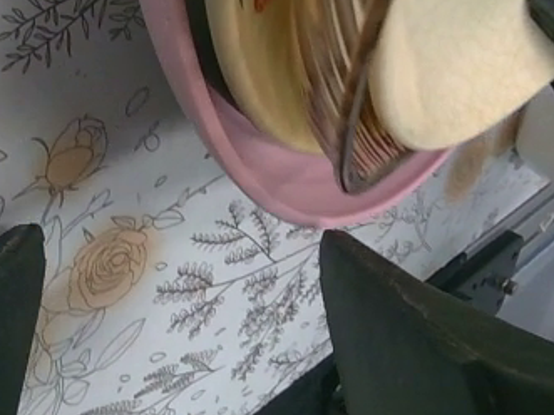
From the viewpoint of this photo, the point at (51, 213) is 16 centimeters away.
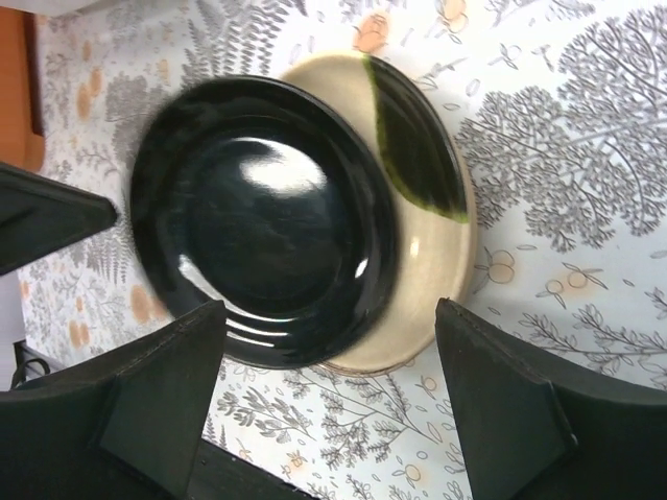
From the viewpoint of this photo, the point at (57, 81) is 50 centimeters away.
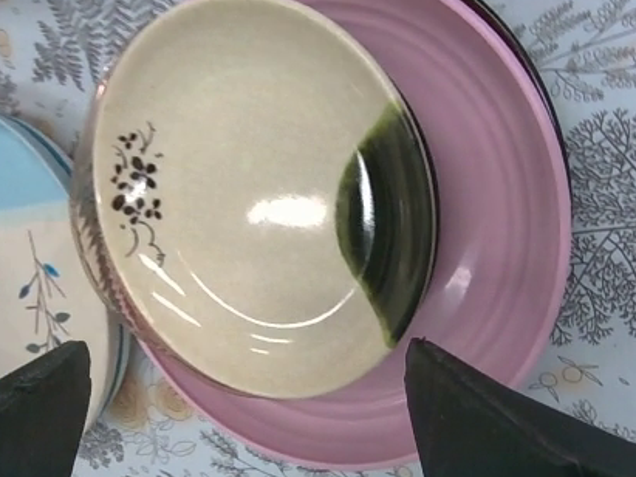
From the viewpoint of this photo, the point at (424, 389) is 13 centimeters away.
